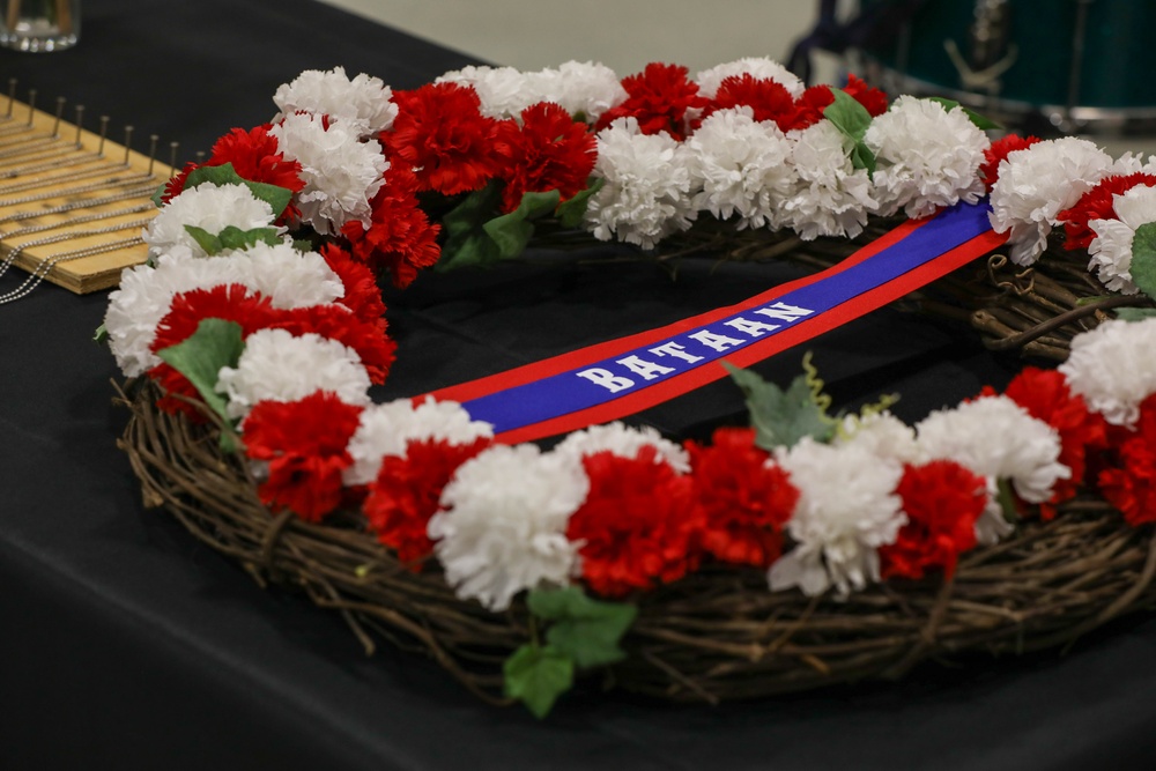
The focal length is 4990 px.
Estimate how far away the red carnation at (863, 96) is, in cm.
259.1
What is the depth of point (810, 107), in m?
2.587
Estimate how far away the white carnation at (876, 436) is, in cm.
222.4
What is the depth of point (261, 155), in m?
2.473
